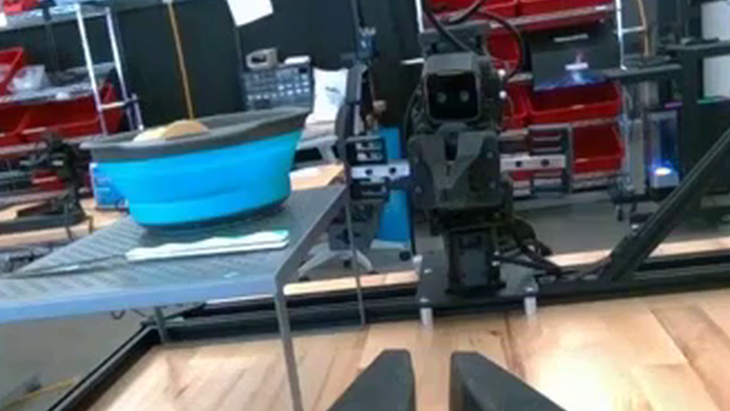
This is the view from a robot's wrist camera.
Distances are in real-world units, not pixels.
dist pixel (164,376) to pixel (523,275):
38.7 cm
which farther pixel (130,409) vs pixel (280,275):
Pixel (130,409)
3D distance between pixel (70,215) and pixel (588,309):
194.1 cm
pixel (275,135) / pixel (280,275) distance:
18.3 cm
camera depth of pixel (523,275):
77.4 cm
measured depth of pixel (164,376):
70.5 cm
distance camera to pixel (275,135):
59.1 cm
